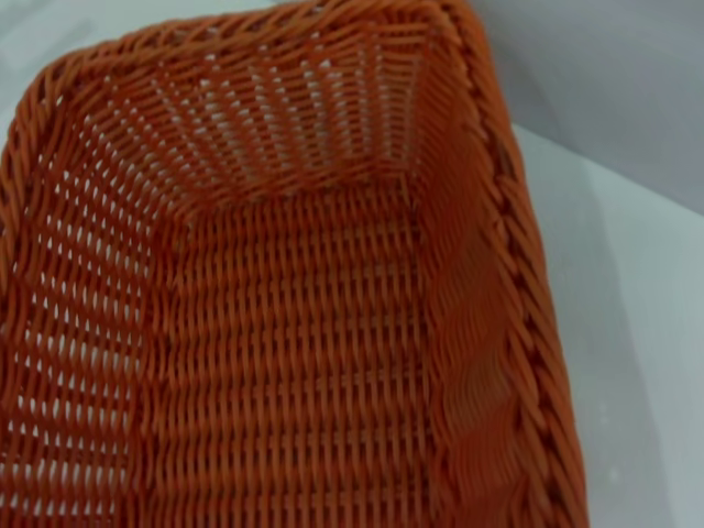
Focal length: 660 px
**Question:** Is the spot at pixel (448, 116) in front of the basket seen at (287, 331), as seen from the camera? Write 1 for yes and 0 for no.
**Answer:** 1

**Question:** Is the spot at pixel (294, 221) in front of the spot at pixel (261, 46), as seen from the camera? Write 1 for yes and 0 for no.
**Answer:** 0

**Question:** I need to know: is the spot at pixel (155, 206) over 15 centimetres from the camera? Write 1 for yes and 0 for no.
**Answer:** 1

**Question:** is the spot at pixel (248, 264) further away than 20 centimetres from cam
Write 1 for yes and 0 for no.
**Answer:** 1

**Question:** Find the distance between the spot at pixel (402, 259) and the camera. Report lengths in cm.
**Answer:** ~33.0 centimetres

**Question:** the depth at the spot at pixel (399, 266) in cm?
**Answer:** ~32.8 centimetres

